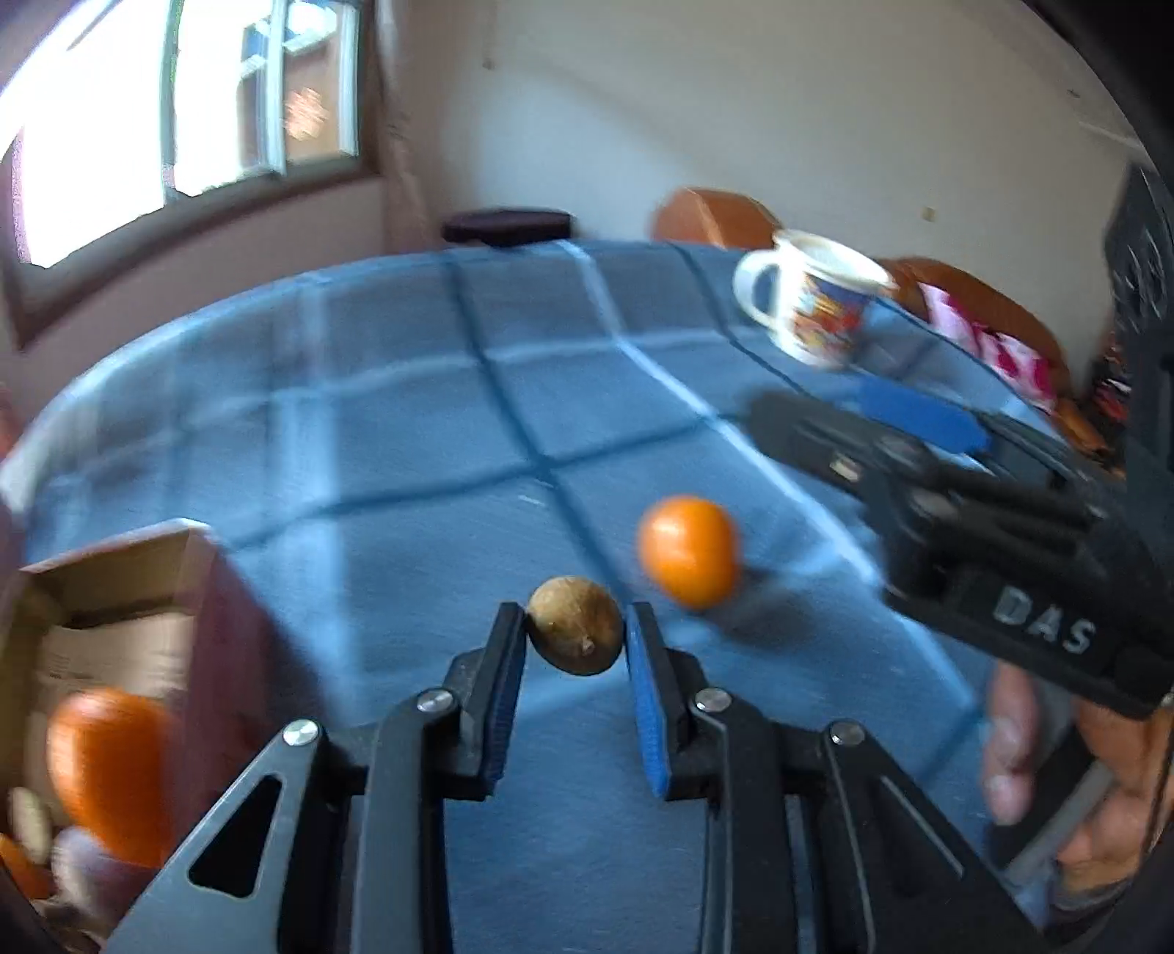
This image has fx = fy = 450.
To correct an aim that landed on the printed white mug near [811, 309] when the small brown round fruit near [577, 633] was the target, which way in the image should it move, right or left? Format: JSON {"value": "left"}
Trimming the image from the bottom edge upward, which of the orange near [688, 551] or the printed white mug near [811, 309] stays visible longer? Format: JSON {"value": "the printed white mug"}
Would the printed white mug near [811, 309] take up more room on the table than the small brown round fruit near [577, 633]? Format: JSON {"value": "yes"}
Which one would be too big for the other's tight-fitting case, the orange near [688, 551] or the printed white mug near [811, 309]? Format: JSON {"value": "the printed white mug"}
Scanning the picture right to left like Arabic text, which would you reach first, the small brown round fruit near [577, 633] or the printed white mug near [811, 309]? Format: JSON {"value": "the printed white mug"}
